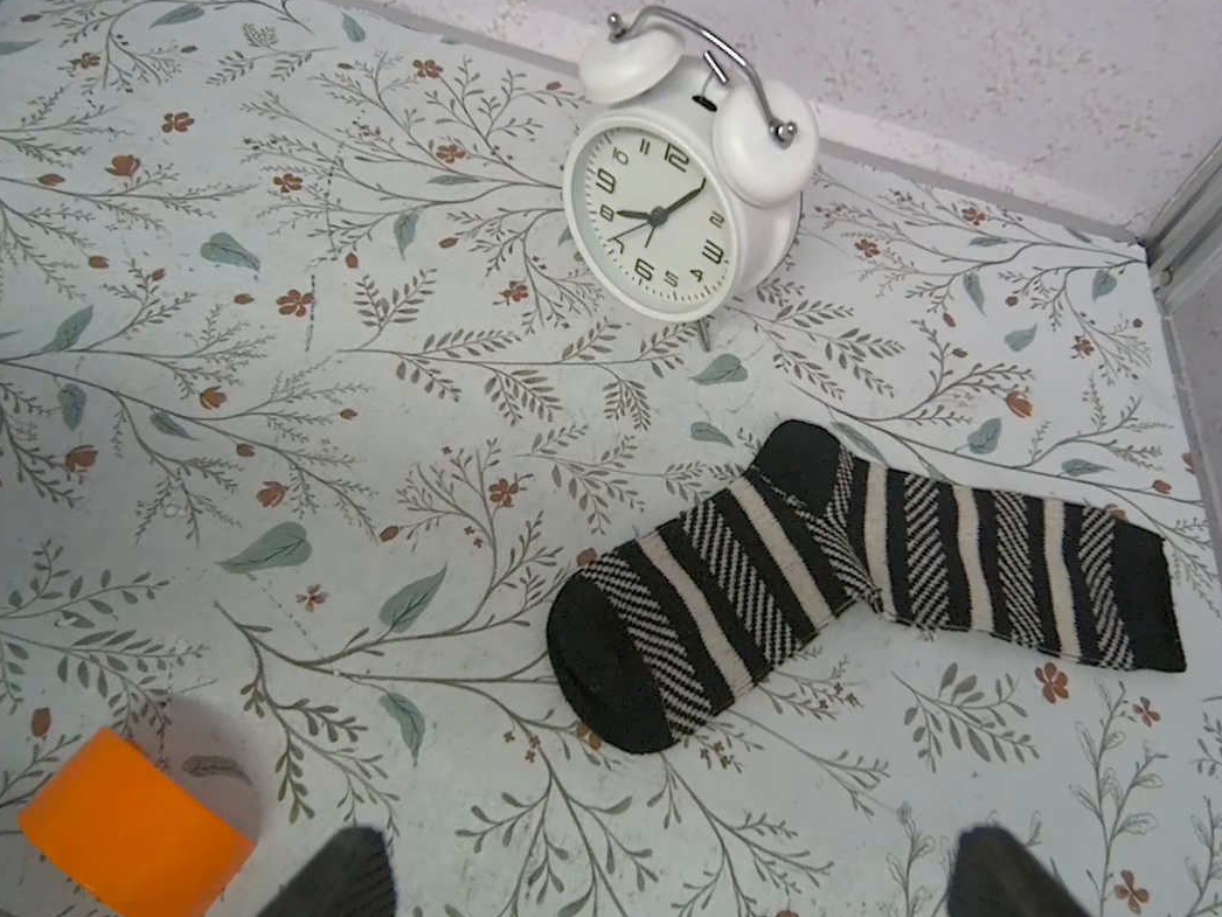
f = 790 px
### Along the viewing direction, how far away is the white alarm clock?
about 37.2 cm

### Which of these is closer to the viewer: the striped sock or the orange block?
the orange block

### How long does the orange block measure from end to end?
about 6.1 cm

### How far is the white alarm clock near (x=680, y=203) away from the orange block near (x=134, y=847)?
about 30.5 cm

